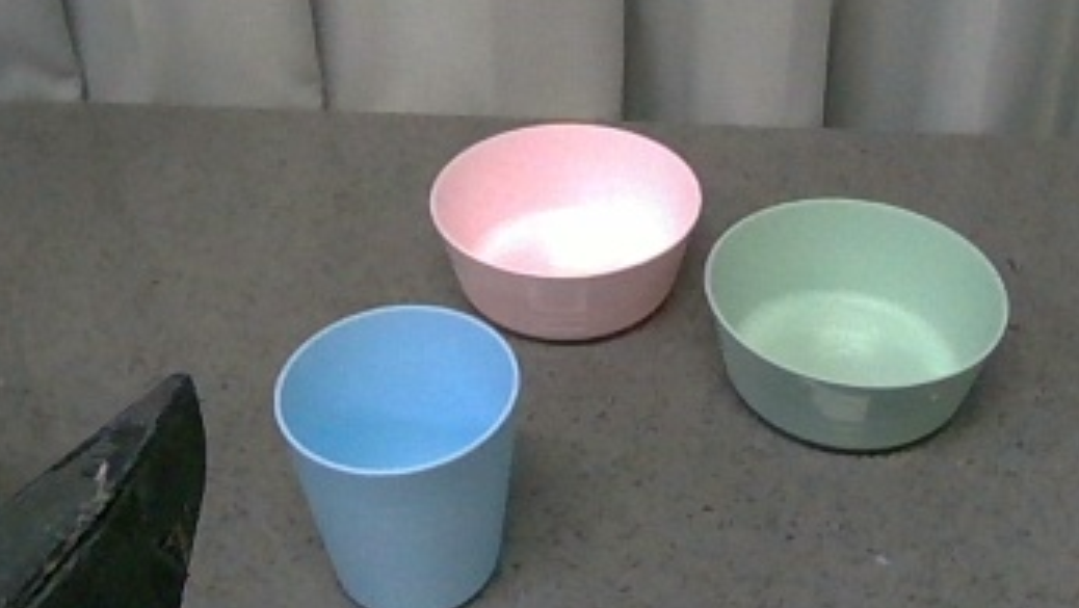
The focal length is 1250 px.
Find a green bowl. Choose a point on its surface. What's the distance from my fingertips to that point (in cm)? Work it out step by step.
Where the fingertips would meet: pixel (685, 409), depth: about 10.0 cm
Green bowl: pixel (859, 310), depth: about 54.7 cm
Forward = object depth - fingertip depth = 54.7 - 10.0 = 44.7 cm
Right of the fingertips: about 11.1 cm
Down from the fingertips: about 5.7 cm
Straight-line distance = sqrt(forward^2 + right^2 + down^2) = sqrt(44.7^2 + 11.1^2 + 5.7^2) = 46.4 cm
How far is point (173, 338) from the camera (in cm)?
54.5
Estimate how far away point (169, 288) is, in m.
0.574
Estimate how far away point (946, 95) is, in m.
0.708
